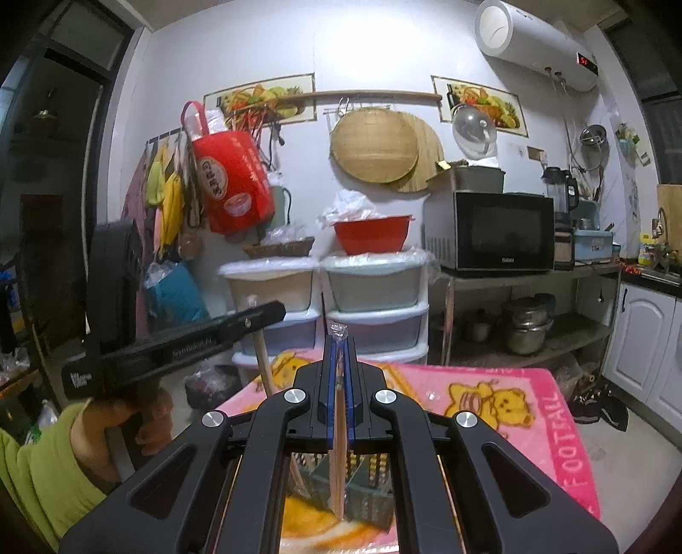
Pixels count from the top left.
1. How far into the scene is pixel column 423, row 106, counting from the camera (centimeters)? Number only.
101.6
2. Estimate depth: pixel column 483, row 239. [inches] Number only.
29.4
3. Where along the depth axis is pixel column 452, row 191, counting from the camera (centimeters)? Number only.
76.4
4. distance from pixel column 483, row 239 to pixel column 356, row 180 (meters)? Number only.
0.594
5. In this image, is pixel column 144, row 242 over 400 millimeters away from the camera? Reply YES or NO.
YES
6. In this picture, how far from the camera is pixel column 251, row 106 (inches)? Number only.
39.5
